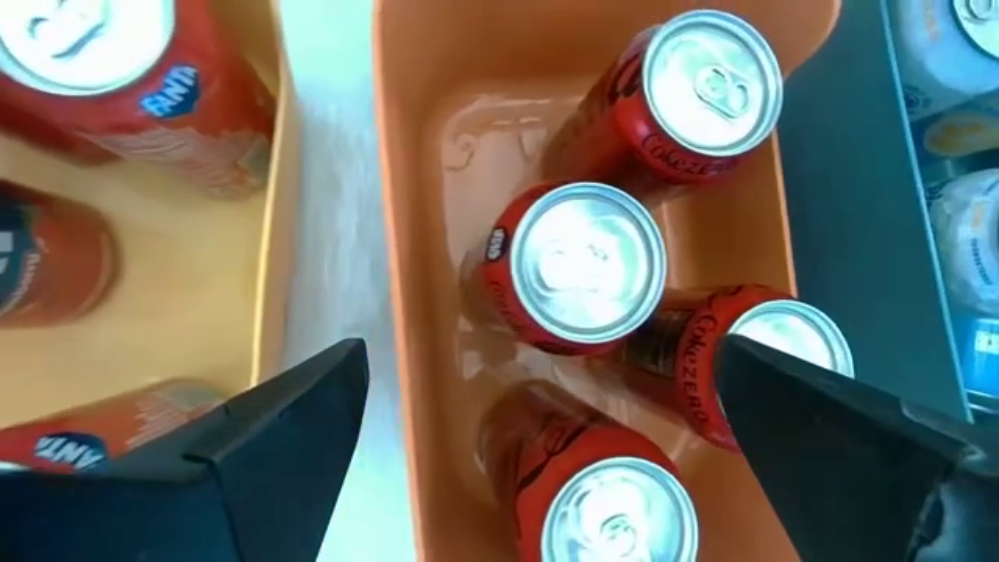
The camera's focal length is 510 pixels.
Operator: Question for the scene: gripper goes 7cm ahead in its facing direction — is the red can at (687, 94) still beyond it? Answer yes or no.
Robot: yes
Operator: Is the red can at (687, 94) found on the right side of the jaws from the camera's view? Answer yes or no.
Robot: yes
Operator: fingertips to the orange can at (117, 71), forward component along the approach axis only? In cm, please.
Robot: 6.4
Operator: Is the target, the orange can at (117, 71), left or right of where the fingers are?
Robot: left
